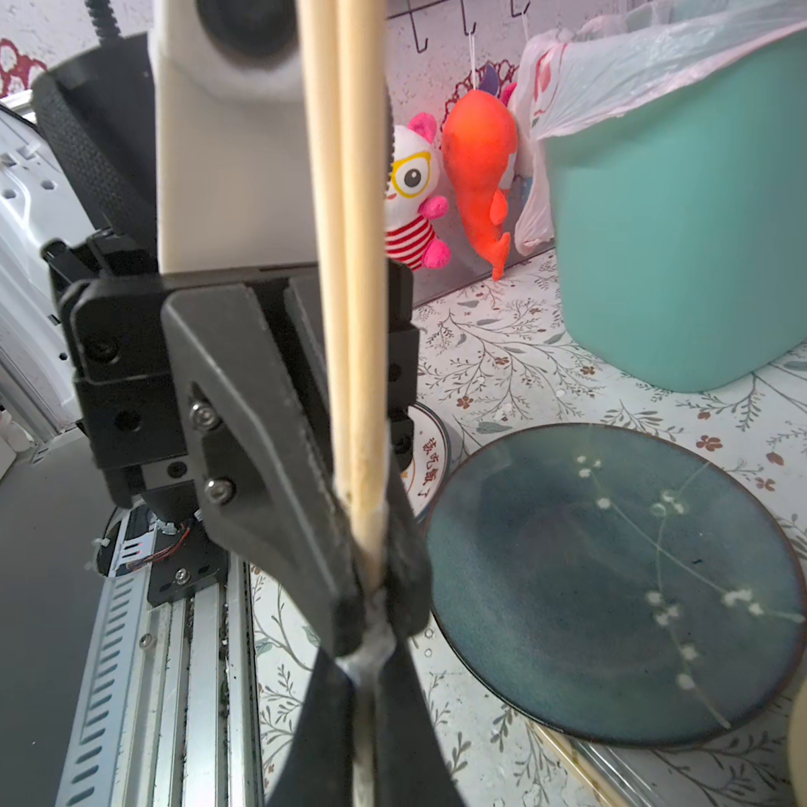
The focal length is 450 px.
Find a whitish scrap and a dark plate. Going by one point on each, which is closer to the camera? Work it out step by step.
Whitish scrap: at (372, 637), depth ≈ 7.7 cm
Dark plate: at (618, 594), depth ≈ 28.2 cm
Compare the depths: 7.7 < 28.2
Closer to the camera: whitish scrap
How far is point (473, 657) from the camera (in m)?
0.264
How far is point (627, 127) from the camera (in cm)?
31.1
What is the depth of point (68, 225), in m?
0.236
